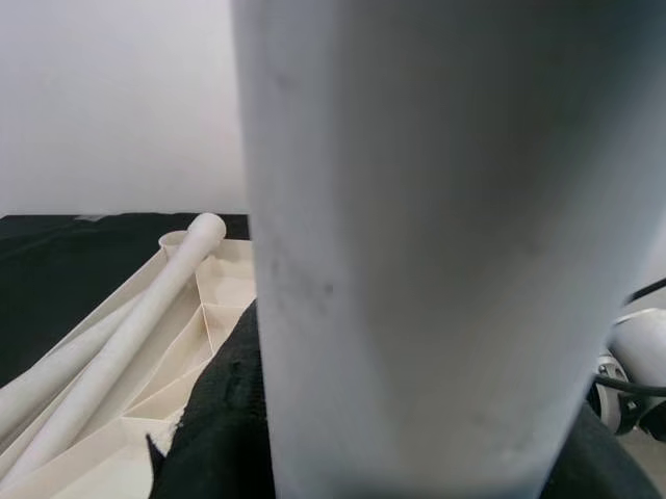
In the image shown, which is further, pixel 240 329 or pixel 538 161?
pixel 240 329

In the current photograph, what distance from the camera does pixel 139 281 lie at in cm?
51.8

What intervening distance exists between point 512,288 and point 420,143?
0.022 metres

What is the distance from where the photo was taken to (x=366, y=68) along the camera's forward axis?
0.048m

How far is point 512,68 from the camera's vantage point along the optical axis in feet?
0.149

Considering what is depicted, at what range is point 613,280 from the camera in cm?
6.1

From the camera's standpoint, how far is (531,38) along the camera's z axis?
1.76 inches

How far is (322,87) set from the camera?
0.052 meters

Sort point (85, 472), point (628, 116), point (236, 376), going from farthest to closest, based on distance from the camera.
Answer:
point (85, 472) → point (236, 376) → point (628, 116)

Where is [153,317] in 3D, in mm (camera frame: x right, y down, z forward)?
(-203, 72, 472)

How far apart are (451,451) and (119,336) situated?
0.453 metres

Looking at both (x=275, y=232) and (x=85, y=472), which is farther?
(x=85, y=472)

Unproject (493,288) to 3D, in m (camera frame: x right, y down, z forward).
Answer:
(0.020, 0.005, 0.055)

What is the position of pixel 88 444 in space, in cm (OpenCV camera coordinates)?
(-21.6, 16.7, 37.2)

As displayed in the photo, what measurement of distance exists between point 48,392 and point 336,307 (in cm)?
45.0

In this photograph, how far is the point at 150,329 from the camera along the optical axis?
46.6cm

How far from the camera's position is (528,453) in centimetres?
6.6

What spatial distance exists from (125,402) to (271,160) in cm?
41.9

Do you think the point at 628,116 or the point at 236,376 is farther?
the point at 236,376

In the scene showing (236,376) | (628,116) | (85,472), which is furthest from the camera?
(85,472)

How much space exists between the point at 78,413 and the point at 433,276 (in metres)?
0.436

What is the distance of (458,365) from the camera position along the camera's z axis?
0.193ft
